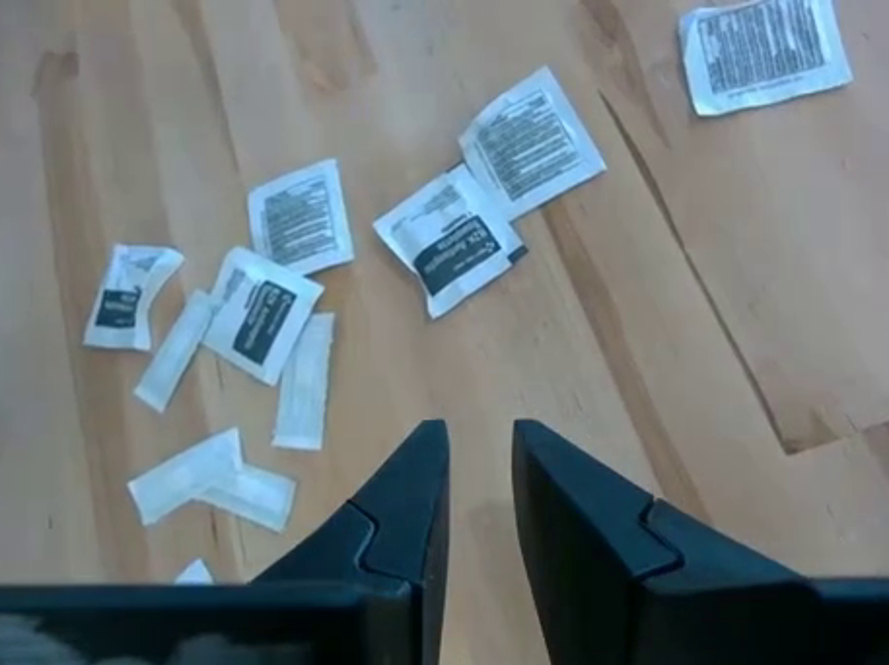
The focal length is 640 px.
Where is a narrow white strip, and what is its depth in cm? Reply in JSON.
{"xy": [304, 380], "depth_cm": 28.5}
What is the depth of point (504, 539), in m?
0.24
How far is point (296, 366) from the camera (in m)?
0.29
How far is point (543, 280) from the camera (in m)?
0.26
